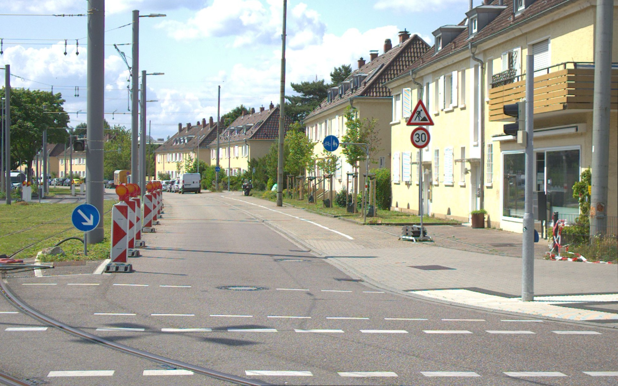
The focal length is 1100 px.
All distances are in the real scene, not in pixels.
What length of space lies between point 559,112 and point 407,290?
12.1 meters

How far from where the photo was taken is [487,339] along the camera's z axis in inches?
461

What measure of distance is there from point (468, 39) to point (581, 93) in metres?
20.8

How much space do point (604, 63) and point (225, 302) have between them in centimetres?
1615

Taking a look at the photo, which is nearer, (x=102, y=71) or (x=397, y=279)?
(x=397, y=279)

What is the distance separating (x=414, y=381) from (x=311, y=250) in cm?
1900

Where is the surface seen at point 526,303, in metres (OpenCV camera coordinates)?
(3.06, 1.59, 15.37)

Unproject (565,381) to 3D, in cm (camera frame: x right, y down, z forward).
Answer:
(210, 155, 898)

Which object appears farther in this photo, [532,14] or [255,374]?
[532,14]

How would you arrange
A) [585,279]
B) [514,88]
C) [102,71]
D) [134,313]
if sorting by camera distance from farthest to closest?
[514,88] → [102,71] → [585,279] → [134,313]

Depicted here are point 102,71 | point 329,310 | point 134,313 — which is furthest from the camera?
point 102,71

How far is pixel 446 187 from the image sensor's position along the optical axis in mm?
45314

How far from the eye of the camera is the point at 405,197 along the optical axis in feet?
177

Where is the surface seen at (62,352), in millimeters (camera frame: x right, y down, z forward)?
(-2222, 1469, 10012)

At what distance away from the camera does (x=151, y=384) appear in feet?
27.5

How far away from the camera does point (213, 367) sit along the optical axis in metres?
9.28

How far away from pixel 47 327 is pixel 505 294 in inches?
297

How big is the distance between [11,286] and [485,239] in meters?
17.6

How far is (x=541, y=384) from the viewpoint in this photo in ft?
28.6

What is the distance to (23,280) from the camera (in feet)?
57.6

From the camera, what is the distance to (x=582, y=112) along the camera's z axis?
91.0 feet

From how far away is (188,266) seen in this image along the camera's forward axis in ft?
69.4
